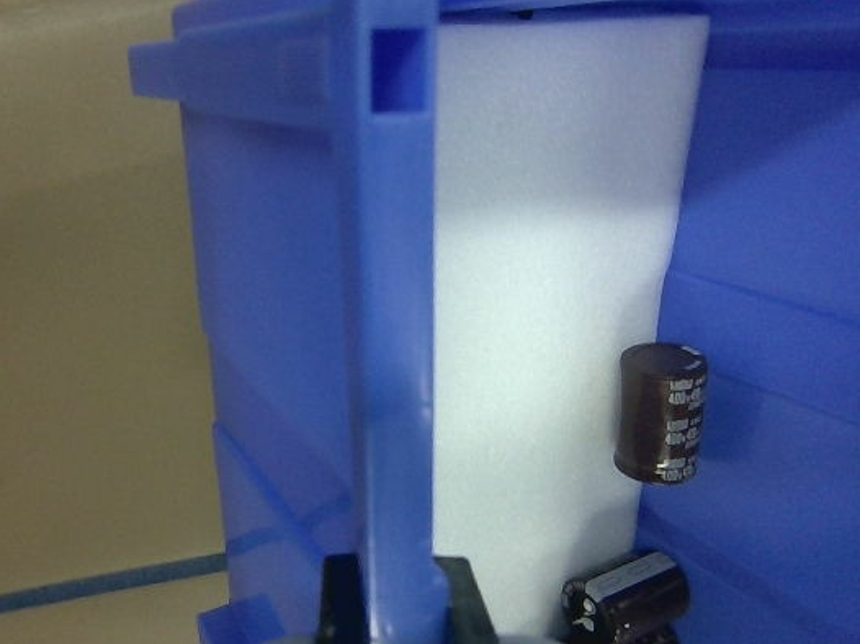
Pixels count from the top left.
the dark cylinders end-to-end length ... 2 inches
